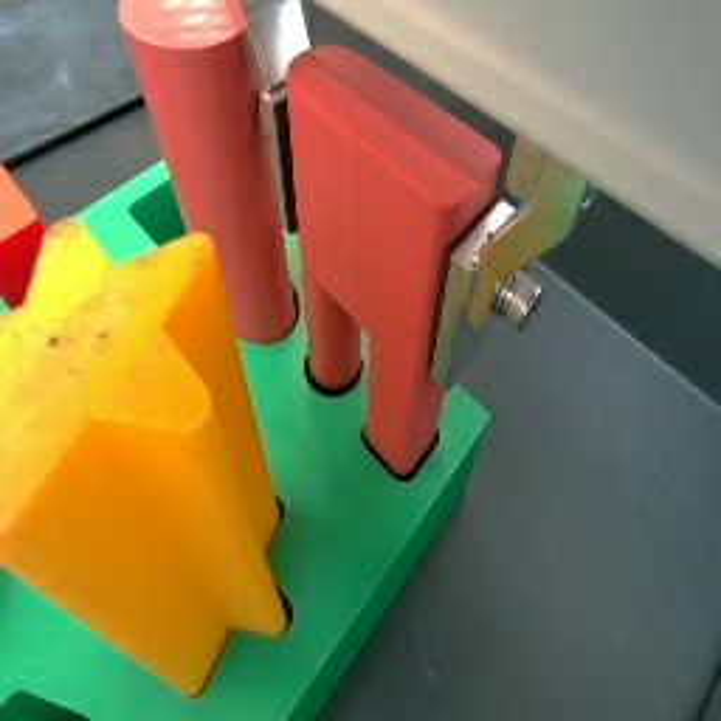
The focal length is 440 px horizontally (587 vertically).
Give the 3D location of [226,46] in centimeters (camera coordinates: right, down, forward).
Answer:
(-3.8, -7.1, 13.2)

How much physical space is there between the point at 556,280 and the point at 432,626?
19.4 centimetres

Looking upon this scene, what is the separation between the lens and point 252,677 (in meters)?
0.14

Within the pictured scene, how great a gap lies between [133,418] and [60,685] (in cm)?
11.7

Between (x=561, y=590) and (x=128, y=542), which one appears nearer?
(x=128, y=542)

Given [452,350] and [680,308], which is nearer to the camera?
[452,350]

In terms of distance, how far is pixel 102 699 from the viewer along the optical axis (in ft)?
0.46

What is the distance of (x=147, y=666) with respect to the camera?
0.363 feet

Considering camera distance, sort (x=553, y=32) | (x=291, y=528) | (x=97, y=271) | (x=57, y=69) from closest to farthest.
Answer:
(x=553, y=32) < (x=97, y=271) < (x=291, y=528) < (x=57, y=69)

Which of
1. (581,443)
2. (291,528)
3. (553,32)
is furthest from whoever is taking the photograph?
(581,443)

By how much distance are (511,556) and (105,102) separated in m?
0.42

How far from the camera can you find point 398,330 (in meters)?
0.13

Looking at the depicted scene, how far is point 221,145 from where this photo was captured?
5.70 inches

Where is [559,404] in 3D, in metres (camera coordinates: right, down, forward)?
(0.119, 0.019, 0.251)

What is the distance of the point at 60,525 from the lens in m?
0.07

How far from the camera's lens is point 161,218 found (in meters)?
0.28

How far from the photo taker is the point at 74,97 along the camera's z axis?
37.3 cm

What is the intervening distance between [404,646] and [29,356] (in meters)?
0.17

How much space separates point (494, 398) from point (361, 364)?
0.10 m

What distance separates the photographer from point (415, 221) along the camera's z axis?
0.11 metres

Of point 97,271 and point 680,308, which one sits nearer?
point 97,271

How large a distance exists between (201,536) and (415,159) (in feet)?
0.27

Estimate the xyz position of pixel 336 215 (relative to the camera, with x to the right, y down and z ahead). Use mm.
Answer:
(-5, -33, 132)
